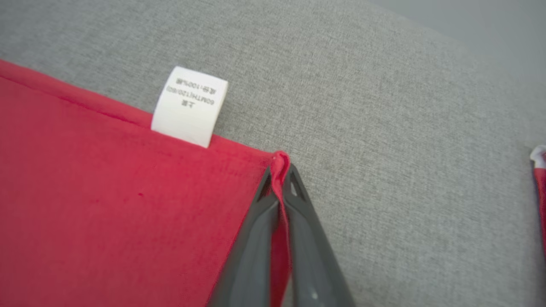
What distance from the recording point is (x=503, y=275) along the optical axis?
105mm

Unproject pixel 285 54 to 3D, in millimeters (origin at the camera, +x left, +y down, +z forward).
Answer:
(-9, -62, 133)

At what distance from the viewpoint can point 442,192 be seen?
0.116 m

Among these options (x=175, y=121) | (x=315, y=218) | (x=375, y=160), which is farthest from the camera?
(x=375, y=160)

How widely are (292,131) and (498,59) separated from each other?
0.756 feet

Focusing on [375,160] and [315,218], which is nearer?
[315,218]

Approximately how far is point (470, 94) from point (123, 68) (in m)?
0.233

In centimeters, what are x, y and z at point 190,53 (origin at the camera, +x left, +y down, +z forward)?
(4.8, -5.8, 12.1)

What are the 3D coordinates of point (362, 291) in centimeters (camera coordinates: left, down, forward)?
(-4.0, 6.2, 9.2)

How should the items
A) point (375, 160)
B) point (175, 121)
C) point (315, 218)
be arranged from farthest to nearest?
point (375, 160) > point (175, 121) > point (315, 218)

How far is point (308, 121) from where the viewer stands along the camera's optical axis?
11.7 centimetres

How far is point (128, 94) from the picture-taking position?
0.106 m

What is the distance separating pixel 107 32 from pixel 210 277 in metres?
0.143

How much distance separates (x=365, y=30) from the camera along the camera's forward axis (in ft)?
0.523

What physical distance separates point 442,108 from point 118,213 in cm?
19.5

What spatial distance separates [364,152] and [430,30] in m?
0.152

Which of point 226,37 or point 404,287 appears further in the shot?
point 226,37

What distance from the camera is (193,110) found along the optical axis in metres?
0.092

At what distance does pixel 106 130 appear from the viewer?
9.4 cm

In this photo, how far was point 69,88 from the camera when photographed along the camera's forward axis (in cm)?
9.7

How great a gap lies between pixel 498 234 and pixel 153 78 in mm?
212

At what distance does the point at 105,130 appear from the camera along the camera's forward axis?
94 millimetres

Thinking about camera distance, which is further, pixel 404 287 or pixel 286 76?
pixel 286 76
